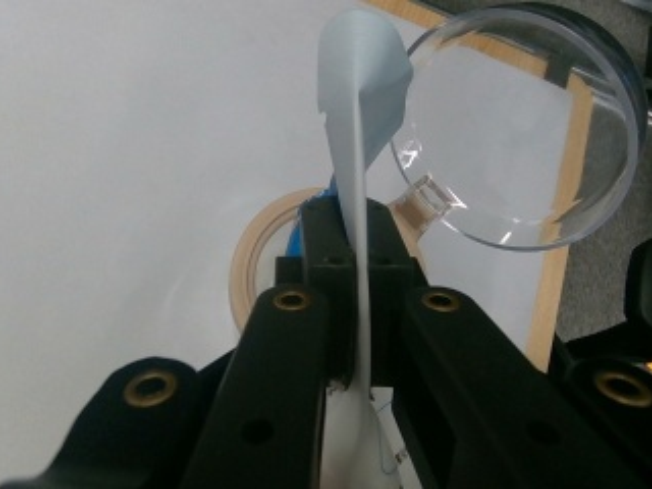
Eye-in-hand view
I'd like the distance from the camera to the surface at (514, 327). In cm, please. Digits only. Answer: 28.9
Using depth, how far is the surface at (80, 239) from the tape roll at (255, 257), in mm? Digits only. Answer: 139
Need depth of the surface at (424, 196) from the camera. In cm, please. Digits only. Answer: 17.6
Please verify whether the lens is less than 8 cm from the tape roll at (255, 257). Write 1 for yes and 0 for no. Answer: 0
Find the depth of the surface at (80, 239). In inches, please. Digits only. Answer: 9.9
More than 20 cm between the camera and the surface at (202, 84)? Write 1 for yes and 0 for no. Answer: 1
